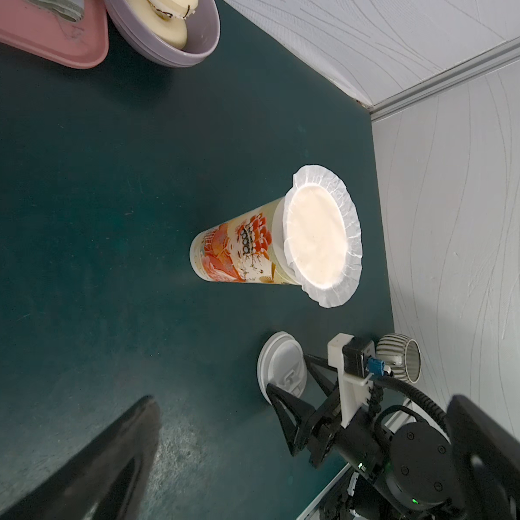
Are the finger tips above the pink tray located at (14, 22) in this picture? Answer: No.
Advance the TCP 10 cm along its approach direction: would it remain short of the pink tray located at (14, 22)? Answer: yes
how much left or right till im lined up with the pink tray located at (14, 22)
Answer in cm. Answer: It comes to 23.6 cm left.
